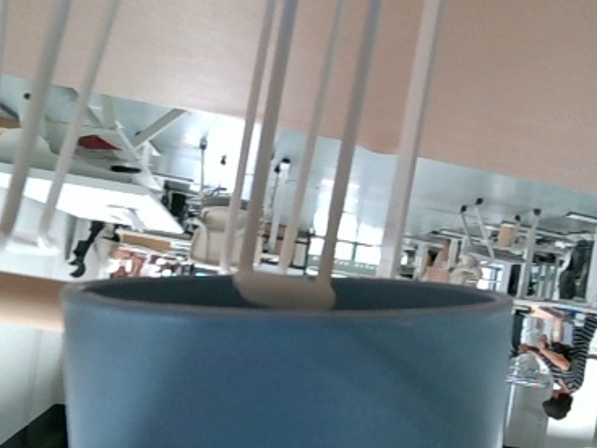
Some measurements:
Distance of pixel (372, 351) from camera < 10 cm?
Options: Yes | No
Yes
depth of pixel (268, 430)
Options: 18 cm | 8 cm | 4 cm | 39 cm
8 cm
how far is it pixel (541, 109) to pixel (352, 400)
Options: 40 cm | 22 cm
40 cm
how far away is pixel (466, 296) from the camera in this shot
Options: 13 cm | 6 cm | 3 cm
13 cm
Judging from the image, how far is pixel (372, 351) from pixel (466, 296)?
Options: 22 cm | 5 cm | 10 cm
5 cm
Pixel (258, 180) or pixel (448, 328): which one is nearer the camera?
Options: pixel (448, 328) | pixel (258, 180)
pixel (448, 328)
